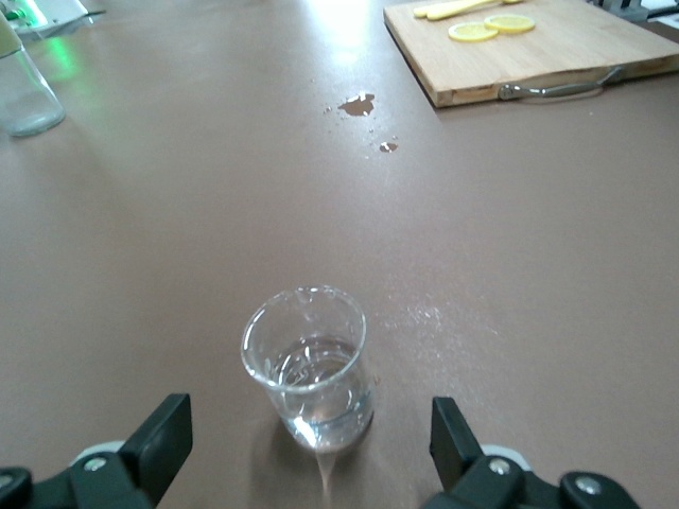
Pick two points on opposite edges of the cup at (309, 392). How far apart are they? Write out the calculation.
Real size: about 7.2 cm
Endpoints: (297, 289), (317, 452)
Apparent size = sqrt((317 - 297)^2 + (452 - 289)^2) = 164 px
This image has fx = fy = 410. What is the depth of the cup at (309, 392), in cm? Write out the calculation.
Distance = focal length * real size / apparent size = 410 * 7.2 / 164 = 18.0 cm
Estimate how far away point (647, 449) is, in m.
0.163
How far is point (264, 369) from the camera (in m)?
0.175
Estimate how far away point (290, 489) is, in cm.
17.0
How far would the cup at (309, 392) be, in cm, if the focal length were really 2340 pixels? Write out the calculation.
Distance = focal length * real size / apparent size = 2340 * 7.2 / 164 = 102.7 cm
